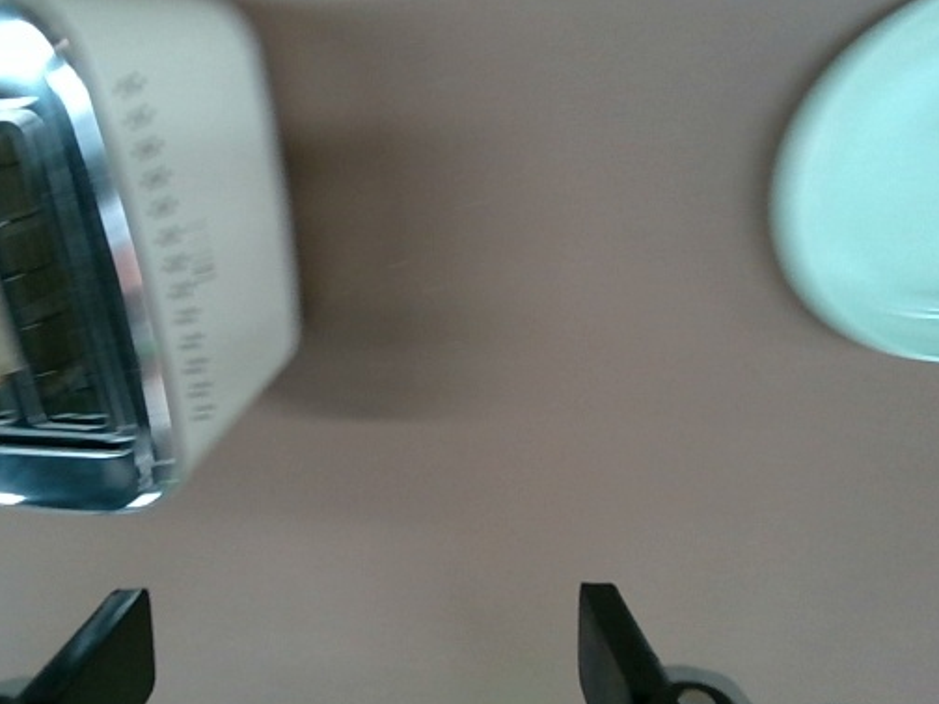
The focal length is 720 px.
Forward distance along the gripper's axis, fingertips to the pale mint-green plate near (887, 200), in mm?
233
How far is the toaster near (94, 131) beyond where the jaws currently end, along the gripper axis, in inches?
5.2
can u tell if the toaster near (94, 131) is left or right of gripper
left
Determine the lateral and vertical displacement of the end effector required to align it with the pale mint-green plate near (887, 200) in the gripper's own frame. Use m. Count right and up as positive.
(+0.264, +0.112)
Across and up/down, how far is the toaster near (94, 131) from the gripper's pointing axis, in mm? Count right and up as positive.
(-117, +130)
